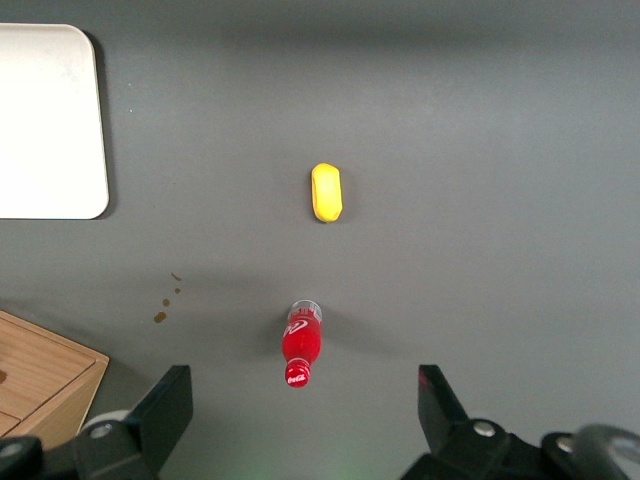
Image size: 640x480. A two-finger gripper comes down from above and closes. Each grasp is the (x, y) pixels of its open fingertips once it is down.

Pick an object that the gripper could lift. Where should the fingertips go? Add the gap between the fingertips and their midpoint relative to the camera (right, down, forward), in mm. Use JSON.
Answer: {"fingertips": [[307, 193], [346, 191]], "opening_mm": 57, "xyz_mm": [3, -69, 562]}

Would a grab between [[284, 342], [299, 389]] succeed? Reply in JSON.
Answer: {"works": true}

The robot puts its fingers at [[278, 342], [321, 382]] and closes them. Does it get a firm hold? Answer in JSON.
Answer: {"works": true}

